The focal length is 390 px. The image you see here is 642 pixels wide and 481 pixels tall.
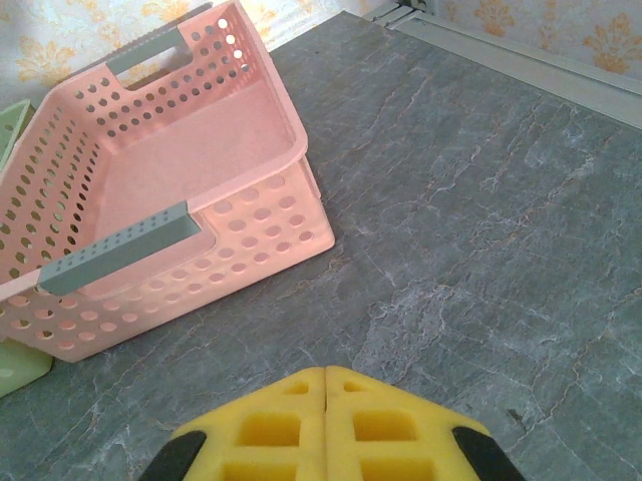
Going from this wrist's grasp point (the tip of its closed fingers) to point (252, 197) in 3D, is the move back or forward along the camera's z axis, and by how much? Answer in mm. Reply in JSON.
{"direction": "forward", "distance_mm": 100}

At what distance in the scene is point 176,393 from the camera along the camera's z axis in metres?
0.220

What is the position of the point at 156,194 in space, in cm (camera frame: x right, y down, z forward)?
(-15.0, -3.8, 35.0)

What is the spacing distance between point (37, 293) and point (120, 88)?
27.9 cm

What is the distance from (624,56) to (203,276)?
376mm

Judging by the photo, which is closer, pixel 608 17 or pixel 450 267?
pixel 450 267

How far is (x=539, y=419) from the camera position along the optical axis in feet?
0.518

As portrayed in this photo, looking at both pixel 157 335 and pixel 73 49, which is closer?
pixel 157 335

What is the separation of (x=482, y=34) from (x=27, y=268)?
0.447 meters

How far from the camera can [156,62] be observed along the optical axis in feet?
1.383

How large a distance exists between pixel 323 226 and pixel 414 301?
0.067 meters

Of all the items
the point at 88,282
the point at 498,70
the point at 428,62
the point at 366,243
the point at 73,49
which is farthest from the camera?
the point at 73,49

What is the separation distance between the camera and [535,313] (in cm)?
18.5

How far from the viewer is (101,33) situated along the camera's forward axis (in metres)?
0.404

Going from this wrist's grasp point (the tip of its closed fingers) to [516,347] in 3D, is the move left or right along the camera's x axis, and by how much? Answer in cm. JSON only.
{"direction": "right", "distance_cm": 8.7}

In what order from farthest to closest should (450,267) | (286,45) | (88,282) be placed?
(286,45), (450,267), (88,282)

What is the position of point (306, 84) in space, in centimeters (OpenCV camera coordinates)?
(-1.9, -15.5, 39.8)

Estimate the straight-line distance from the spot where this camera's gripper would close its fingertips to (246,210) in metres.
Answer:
0.123

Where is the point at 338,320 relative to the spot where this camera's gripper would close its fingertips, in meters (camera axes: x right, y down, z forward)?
(0.007, 0.011, 0.123)

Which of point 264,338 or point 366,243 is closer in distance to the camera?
point 264,338

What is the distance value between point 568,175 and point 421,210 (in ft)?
0.282

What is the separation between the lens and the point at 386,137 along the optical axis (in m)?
0.304

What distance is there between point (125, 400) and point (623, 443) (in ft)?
0.796

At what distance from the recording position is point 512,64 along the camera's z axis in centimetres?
34.1

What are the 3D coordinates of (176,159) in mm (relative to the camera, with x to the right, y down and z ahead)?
(-144, -75, 378)

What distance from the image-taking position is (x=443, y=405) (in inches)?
6.79

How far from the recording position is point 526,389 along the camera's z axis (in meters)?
0.166
